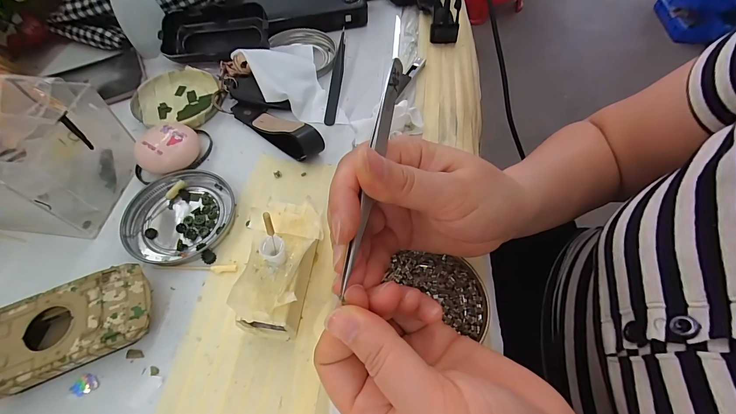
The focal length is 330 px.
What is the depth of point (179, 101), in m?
0.308
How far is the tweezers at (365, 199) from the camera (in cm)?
16.0
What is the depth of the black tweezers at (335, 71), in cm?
33.9
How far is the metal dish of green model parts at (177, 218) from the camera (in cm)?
24.9
